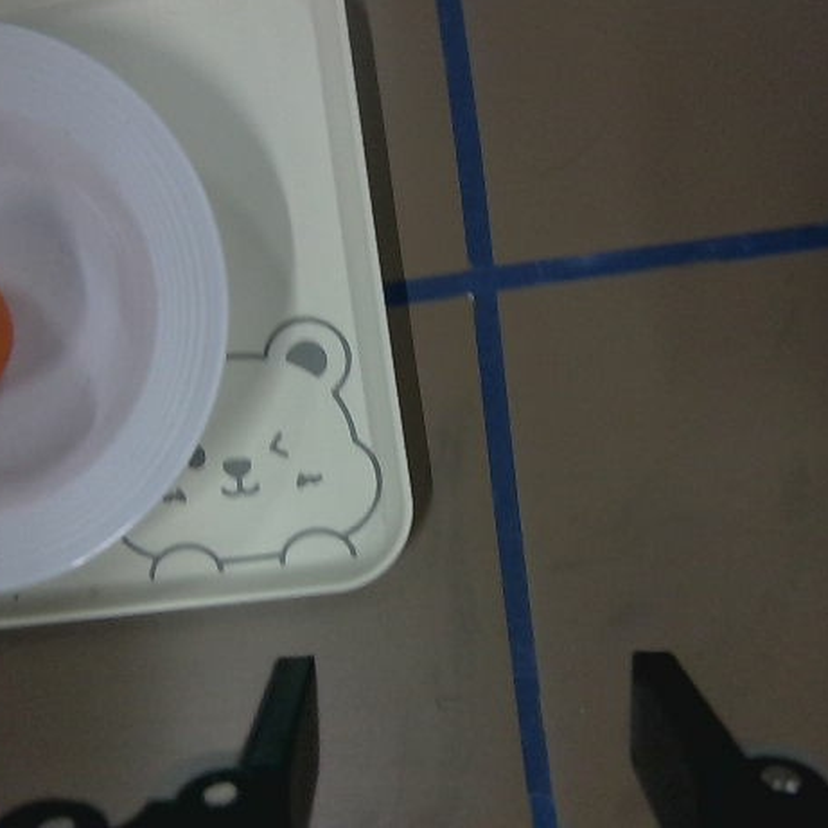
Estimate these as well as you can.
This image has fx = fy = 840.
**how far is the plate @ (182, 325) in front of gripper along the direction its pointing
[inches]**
7.3 inches.

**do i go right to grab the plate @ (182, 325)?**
No.

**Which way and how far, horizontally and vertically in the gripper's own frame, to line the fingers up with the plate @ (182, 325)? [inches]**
4.1 inches to the left, then 2.6 inches up.

